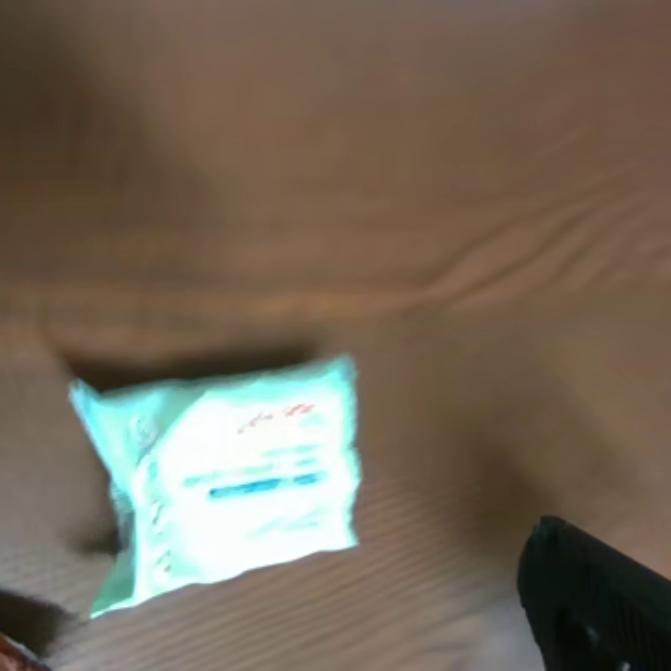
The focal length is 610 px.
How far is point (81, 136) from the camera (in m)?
0.23
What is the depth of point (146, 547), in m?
0.20
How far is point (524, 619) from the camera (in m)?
0.34
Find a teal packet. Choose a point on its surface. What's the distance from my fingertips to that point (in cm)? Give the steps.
Where the fingertips would meet: at (241, 550), depth ~ 9.5 cm
Teal packet: at (228, 455), depth ~ 22.3 cm
Forward = object depth - fingertip depth = 22.3 - 9.5 = 12.8 cm
Right of the fingertips ~ -0.6 cm
Down from the fingertips ~ 1.0 cm
Distance = sqrt(forward**2 + right**2 + down**2) = sqrt(12.8**2 + (-0.6)**2 + 1.0**2) = 12.9 cm
